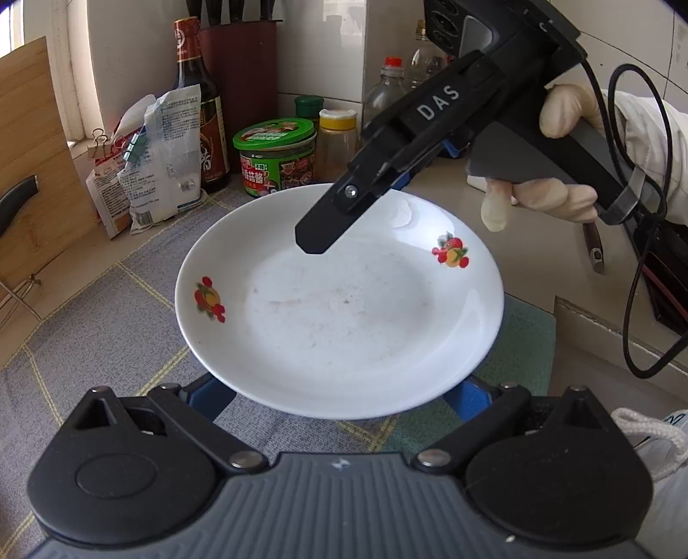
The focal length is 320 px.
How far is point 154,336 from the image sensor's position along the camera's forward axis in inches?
9.12

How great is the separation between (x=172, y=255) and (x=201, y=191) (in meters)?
0.106

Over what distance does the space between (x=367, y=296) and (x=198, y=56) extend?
0.355 metres

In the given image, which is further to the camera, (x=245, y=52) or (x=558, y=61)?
(x=245, y=52)

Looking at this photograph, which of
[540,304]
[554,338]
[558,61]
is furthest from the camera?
[540,304]

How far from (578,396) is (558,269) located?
30.8 cm

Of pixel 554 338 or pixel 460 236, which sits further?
pixel 554 338

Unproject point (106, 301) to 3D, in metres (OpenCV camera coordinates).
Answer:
(-0.231, 0.013, 0.255)

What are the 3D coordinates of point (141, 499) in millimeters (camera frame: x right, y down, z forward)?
(-37, 39, 41)

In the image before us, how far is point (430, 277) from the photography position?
0.179m

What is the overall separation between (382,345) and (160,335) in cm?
18.6

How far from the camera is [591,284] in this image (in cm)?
29.7

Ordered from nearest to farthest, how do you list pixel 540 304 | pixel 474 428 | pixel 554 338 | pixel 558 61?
pixel 474 428, pixel 558 61, pixel 554 338, pixel 540 304

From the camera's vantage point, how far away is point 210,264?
169mm

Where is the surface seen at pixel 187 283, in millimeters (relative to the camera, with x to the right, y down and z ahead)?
(-78, -2, 150)

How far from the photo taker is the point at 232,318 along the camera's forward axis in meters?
0.159

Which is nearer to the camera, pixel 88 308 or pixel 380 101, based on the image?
pixel 88 308

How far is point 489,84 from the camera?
99 millimetres

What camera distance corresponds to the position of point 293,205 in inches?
8.24

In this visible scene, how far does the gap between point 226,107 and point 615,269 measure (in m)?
0.574

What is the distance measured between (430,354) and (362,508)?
0.348 ft

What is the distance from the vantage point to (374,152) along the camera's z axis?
0.108m

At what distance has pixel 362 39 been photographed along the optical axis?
318 millimetres
